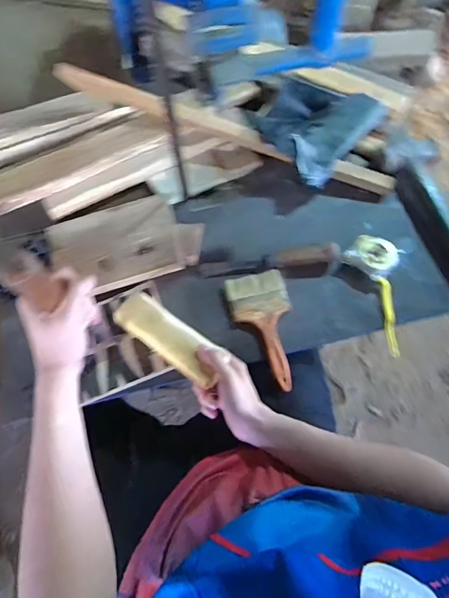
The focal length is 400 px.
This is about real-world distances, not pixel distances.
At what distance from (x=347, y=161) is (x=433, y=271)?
0.256 metres

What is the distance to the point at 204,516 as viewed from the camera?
467mm

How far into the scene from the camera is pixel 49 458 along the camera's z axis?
391mm

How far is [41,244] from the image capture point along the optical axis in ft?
2.227

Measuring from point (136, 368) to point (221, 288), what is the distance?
0.182 metres

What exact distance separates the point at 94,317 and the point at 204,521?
0.268 meters

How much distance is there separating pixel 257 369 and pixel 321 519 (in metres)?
0.238

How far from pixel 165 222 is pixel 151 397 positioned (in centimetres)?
76.3

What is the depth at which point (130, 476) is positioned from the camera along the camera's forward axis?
0.588m

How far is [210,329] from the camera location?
2.033 ft

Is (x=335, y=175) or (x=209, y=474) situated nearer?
(x=209, y=474)

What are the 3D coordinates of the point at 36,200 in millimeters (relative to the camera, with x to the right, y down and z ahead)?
(-316, -167, 673)

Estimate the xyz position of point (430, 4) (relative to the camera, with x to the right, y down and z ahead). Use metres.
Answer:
(0.790, -1.131, 1.532)

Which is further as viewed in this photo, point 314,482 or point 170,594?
point 314,482

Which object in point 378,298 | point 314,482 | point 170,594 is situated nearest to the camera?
point 170,594

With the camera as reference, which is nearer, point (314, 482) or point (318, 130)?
point (314, 482)

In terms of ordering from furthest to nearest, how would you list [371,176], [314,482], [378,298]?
[371,176]
[378,298]
[314,482]

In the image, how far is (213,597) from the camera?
39.4 cm

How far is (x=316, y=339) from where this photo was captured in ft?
2.035

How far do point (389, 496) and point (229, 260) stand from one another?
41.3 centimetres

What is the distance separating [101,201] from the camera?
28.66 inches

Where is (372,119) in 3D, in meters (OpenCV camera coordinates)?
(0.273, -0.332, 0.737)

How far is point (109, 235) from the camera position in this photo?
2.220 feet
